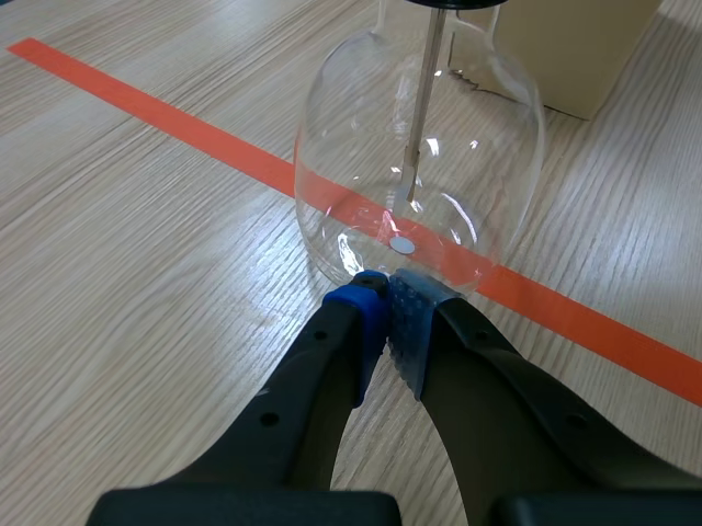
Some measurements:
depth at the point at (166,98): 26.8 centimetres.
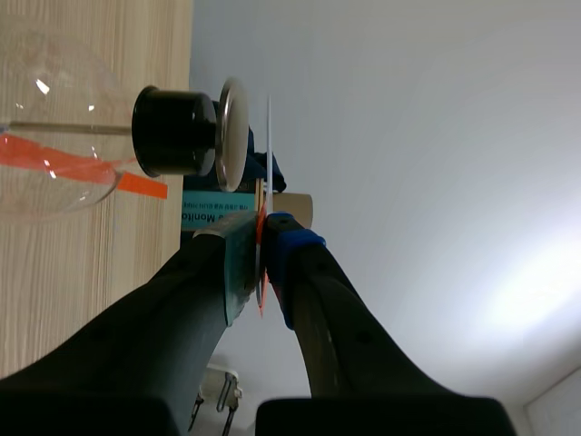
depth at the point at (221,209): 60.5 centimetres.
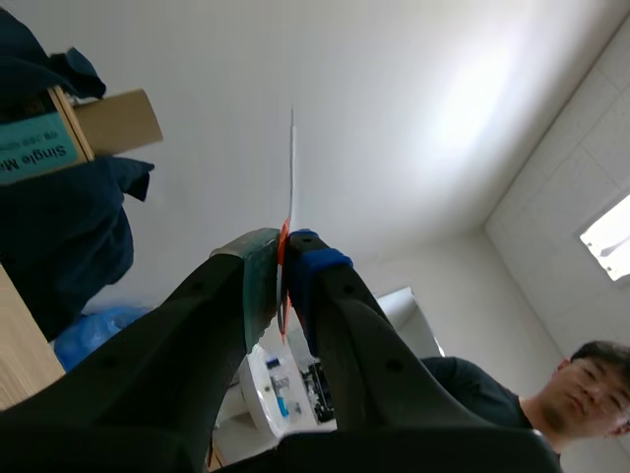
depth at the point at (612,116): 141.5 centimetres.
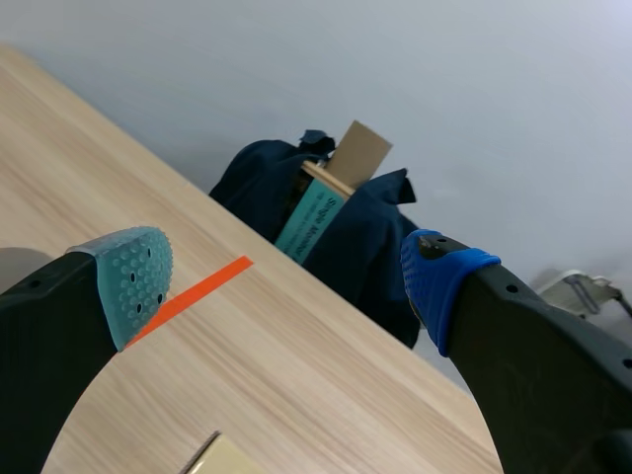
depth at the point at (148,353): 38.4 centimetres.
